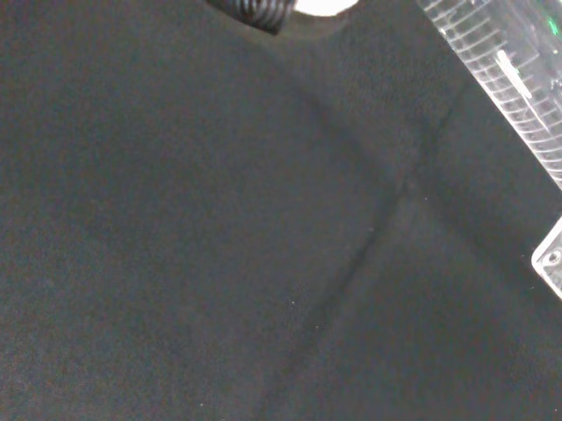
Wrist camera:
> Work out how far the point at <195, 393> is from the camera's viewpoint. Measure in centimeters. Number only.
25.2
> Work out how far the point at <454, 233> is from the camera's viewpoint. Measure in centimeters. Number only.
32.8
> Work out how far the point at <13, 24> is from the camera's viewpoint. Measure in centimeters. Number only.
22.1
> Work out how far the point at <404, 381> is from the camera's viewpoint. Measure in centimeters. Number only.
30.8
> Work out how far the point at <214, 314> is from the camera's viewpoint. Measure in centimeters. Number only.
25.8
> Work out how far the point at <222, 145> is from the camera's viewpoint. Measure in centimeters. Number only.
26.1
